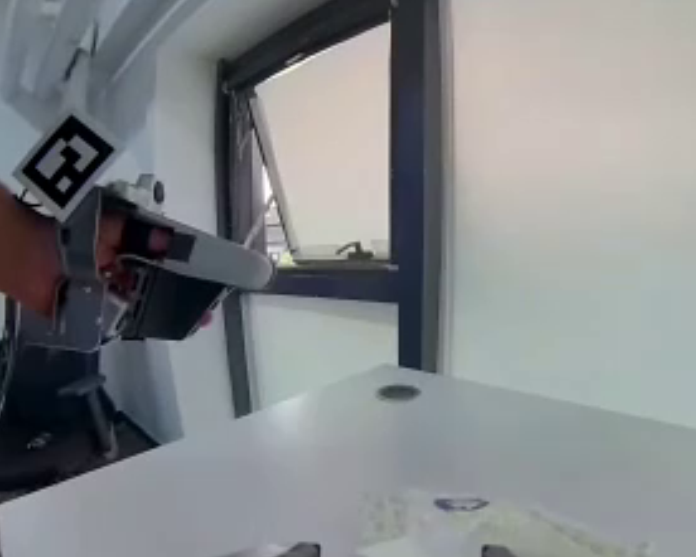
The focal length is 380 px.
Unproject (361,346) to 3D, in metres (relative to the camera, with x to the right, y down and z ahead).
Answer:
(0.041, 0.210, 1.171)

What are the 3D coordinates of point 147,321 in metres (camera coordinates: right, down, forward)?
(-0.158, 0.029, 0.287)

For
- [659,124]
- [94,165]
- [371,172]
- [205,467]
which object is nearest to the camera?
[94,165]

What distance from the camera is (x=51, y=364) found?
3.656 feet

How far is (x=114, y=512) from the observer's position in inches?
10.85

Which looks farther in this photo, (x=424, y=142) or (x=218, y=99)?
(x=218, y=99)

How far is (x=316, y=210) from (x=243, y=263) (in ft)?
3.882

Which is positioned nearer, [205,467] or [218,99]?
[205,467]

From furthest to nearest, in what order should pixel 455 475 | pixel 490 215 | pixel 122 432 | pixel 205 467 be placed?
pixel 122 432 → pixel 490 215 → pixel 205 467 → pixel 455 475

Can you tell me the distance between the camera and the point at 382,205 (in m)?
1.199

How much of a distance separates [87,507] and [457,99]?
3.453ft

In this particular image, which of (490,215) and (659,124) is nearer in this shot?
(659,124)

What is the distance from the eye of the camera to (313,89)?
1.329m

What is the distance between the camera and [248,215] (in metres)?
1.628

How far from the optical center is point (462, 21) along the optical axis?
2.958 feet

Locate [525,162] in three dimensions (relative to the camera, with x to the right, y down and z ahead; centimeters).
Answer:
(39.3, -27.7, 81.7)

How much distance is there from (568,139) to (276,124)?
3.637ft

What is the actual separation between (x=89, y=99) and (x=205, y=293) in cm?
257.5

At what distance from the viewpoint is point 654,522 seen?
207mm

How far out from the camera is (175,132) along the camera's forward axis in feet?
4.671

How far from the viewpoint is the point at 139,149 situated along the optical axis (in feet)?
4.857

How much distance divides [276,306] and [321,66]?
0.867 meters

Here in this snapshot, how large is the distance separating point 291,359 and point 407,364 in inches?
23.50
